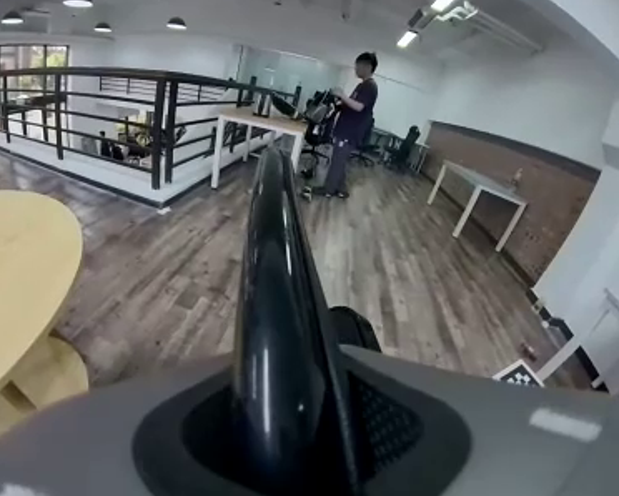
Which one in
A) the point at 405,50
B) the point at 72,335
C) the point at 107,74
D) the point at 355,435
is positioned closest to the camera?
the point at 355,435

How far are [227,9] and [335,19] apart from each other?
102.57 inches

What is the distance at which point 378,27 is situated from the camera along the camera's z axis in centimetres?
444.7

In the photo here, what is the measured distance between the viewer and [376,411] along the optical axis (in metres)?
0.077

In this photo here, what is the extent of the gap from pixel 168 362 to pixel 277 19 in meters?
6.813

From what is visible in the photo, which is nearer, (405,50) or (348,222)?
(348,222)

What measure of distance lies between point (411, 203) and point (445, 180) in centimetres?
184.0

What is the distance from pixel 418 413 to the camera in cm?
6.8

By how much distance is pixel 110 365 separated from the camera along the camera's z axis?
2.561 feet

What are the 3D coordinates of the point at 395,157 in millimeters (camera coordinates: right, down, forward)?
(2024, -2092, 5464)

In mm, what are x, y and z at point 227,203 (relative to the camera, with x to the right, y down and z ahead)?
(-717, -379, 2080)

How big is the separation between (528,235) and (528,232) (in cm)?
4.2

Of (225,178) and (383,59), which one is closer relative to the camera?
(225,178)

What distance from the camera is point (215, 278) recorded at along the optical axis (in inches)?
53.00

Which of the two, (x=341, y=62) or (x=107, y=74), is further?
(x=341, y=62)

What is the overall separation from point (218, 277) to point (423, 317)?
1299 mm

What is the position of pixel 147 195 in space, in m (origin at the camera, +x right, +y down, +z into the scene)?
(-1.264, -0.391, 1.703)

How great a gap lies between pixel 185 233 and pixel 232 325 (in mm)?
803

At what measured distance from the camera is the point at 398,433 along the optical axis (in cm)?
7.2

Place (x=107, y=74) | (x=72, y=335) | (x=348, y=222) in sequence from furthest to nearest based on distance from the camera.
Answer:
(x=348, y=222) → (x=107, y=74) → (x=72, y=335)

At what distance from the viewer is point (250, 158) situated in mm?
3317

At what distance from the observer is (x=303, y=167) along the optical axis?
3594mm

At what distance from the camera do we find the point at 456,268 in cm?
224.1
